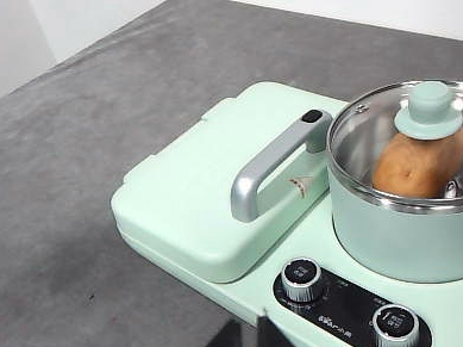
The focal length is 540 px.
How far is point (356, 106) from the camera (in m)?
0.47
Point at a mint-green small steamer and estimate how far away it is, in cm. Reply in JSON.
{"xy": [415, 237], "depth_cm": 39.8}
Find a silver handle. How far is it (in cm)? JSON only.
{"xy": [267, 168], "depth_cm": 46.3}
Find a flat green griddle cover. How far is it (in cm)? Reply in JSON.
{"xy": [214, 192], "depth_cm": 50.4}
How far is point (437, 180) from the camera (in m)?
0.43
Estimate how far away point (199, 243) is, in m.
0.46
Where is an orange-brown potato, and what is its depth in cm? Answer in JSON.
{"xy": [415, 166], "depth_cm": 42.0}
